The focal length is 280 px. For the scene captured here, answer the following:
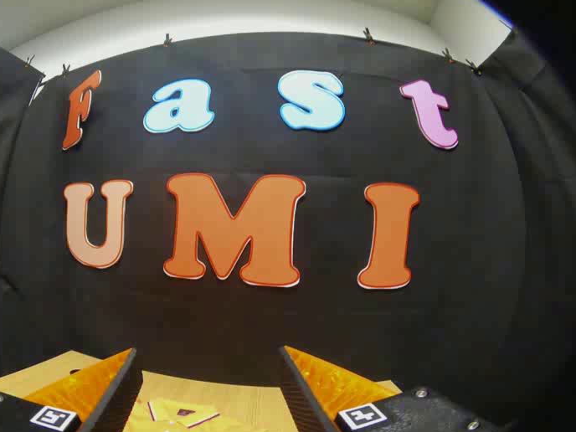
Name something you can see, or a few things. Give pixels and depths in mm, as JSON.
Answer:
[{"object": "table", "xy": [270, 412], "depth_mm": 493}]

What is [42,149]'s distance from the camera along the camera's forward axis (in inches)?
23.78

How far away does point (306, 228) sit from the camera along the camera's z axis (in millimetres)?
666

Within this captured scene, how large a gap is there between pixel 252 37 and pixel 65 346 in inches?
52.92

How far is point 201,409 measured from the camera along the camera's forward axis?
1.448ft

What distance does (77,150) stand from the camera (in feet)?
2.09

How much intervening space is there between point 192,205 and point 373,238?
0.48m

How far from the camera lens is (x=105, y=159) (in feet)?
2.11

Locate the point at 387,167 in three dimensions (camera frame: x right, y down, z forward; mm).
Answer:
(281, -151, 696)

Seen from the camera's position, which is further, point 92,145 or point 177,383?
point 92,145

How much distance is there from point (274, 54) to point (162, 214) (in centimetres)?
66.8

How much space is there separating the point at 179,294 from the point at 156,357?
249mm

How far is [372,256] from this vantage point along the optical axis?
0.67m

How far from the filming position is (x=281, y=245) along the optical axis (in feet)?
2.16

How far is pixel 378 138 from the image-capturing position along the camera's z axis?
0.70 metres

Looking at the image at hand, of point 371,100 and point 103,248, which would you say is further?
point 371,100

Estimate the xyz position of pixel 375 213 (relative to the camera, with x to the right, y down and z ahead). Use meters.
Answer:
(0.233, -0.012, 0.683)
